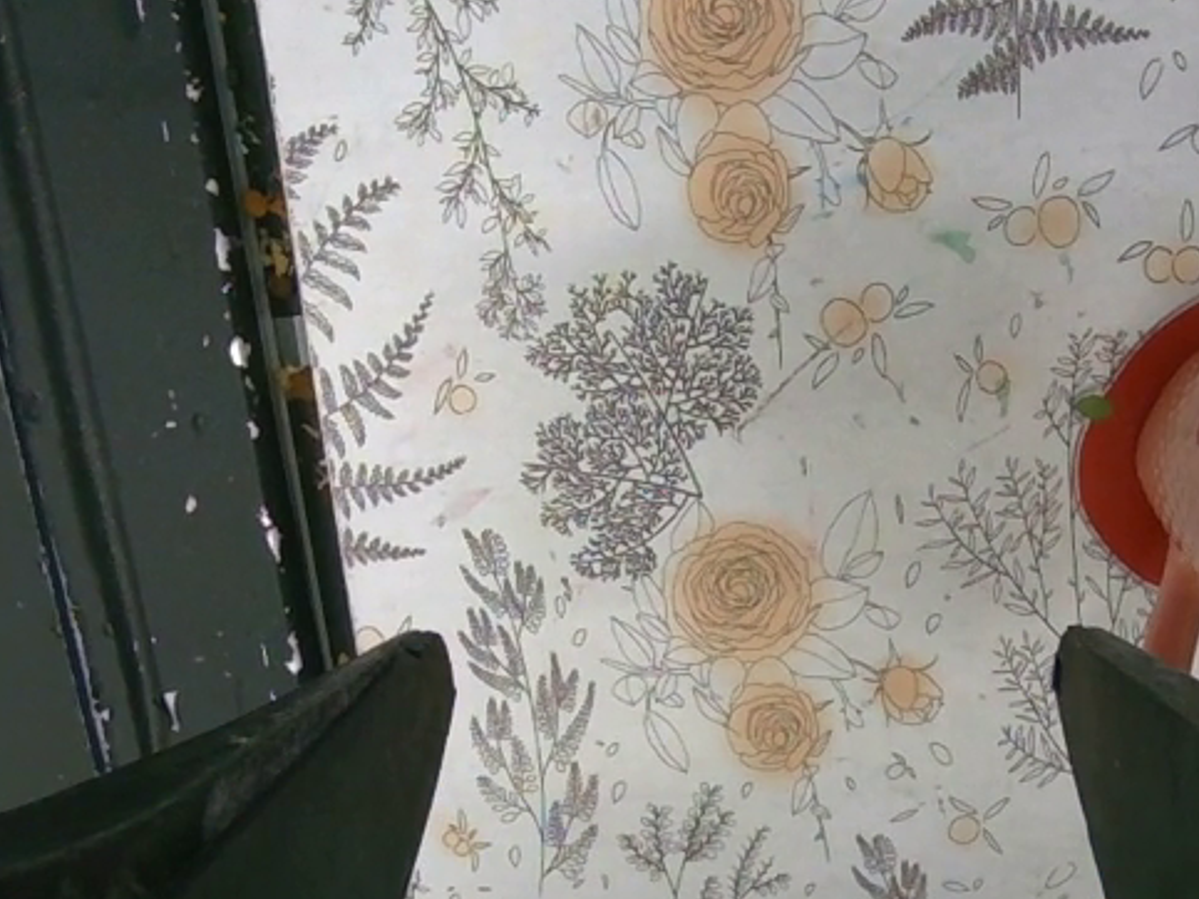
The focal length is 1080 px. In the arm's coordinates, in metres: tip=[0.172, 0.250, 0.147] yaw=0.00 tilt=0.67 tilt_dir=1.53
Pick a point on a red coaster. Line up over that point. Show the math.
Red coaster: pixel (1197, 321)
Going straight down, the gripper lands at: (742, 481)
Offset right in the image ≈ 0.121 m
Offset up in the image ≈ 0.041 m
Image right, in the arm's axes = (cos(yaw), sin(yaw)) = (cos(0.00), sin(0.00)) = (1.000, 0.000)
Image up, in the arm's axes = (-sin(yaw), cos(yaw)) = (0.000, 1.000)
Move = offset right × image right + offset up × image up = 0.121 × (1.000, 0.000) + 0.041 × (0.000, 1.000) = (0.121, 0.041) m
Target = tip + move = (0.172, 0.250) + (0.121, 0.041) = (0.293, 0.291) m
Distance to move = √(0.121² + 0.041²) = 0.128 m
Lined up before the move (within 0.02 m)? 0.128 ≥ 0.02, so no
